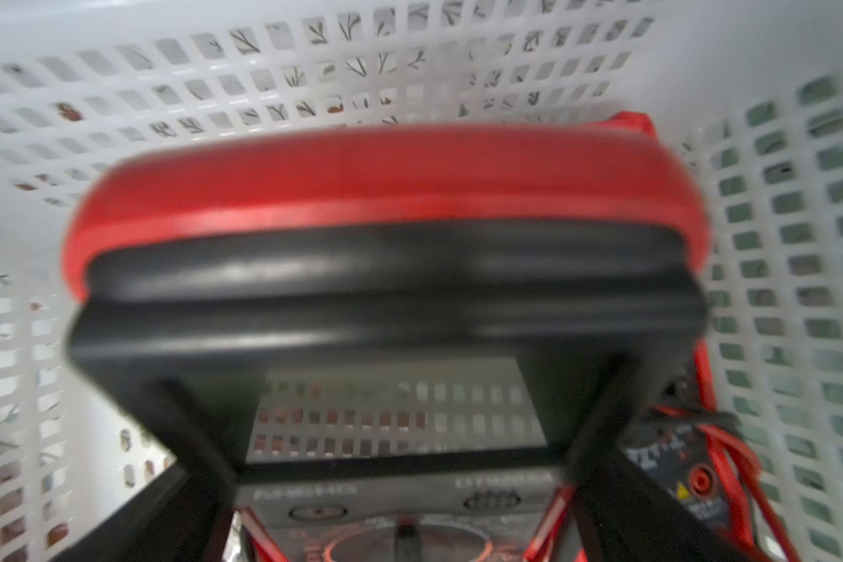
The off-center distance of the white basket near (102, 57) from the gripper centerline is 0.09 m to the left.
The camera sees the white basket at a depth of 0.10 m.
